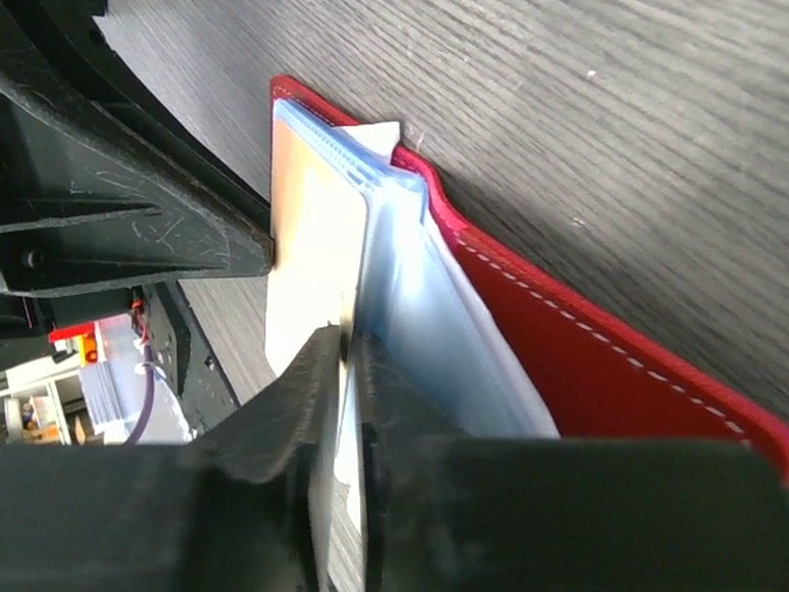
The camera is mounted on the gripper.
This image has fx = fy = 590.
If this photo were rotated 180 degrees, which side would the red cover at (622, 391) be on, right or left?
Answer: left
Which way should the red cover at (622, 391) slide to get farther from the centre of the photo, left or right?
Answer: right
